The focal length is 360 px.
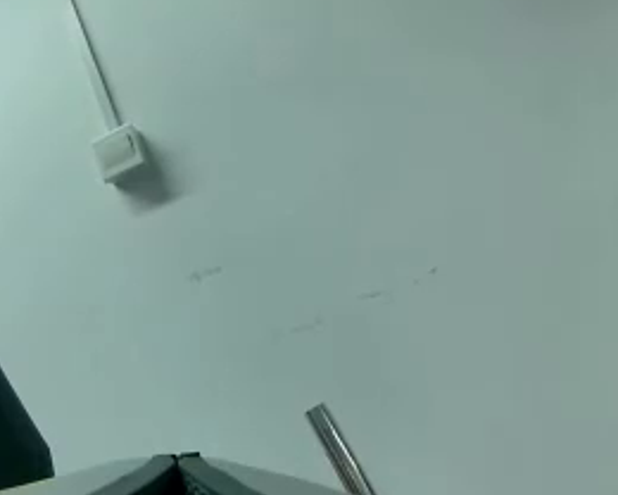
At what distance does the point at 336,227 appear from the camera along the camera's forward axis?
0.65 meters

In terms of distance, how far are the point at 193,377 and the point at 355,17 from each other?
2.473 feet

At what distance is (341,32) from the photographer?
66.0 cm

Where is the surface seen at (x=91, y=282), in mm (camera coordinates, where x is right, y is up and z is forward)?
(-422, -67, 615)

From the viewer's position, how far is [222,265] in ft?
2.08

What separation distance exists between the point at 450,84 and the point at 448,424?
614mm

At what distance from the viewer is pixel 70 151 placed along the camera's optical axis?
61.9 centimetres

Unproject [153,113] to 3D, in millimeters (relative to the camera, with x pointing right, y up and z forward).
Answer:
(-288, 270, 632)

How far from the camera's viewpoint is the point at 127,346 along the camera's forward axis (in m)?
0.62

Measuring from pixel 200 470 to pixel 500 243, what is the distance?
690mm

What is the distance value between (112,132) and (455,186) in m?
0.63

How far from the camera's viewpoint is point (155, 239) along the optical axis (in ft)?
2.06

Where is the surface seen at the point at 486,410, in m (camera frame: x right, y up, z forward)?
(0.345, -0.291, 0.652)

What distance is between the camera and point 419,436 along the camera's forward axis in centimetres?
64.2

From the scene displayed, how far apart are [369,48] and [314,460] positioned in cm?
76.9

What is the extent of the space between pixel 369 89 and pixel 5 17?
0.91 m

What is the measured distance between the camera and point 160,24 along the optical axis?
637 millimetres

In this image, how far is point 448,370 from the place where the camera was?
650mm
